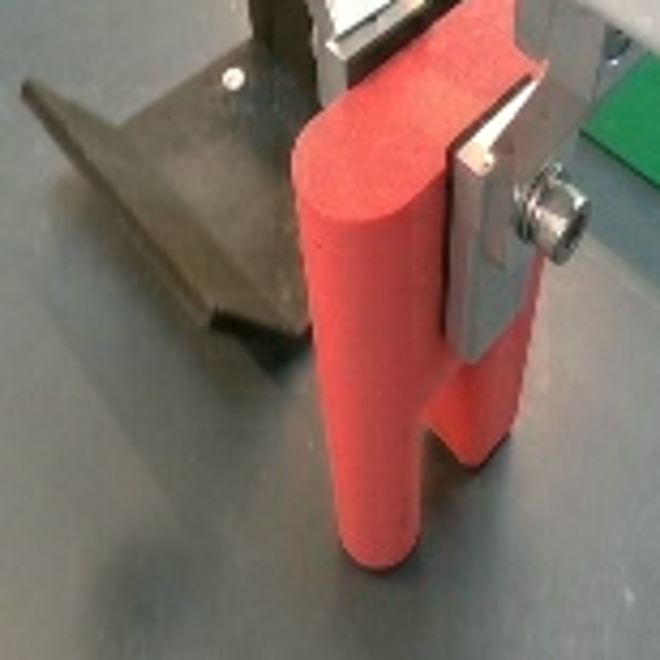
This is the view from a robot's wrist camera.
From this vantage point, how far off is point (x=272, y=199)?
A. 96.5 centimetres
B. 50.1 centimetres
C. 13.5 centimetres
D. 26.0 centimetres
D.
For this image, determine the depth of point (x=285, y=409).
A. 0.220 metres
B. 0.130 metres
A.
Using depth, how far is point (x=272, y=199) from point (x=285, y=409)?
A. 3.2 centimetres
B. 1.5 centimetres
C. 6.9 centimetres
C.
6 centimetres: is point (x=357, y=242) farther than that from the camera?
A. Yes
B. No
A.
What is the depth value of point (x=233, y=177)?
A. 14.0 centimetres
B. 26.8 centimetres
B.
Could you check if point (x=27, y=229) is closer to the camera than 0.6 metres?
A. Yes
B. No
A.
